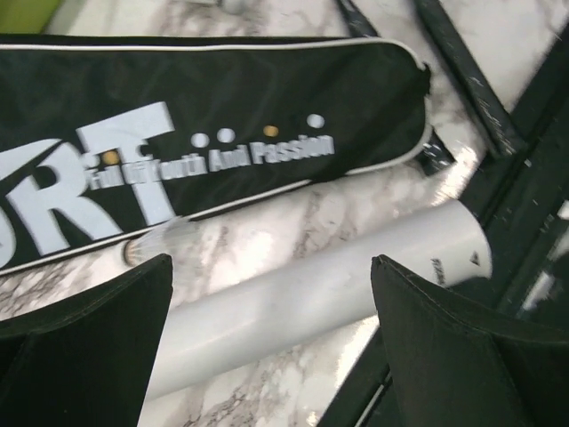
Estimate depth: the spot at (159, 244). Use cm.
29.3 cm
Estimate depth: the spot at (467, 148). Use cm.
32.6 cm
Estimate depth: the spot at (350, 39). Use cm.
27.7 cm
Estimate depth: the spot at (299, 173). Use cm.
30.1 cm
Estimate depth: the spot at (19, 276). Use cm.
35.8 cm
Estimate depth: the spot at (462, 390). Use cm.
7.2 cm
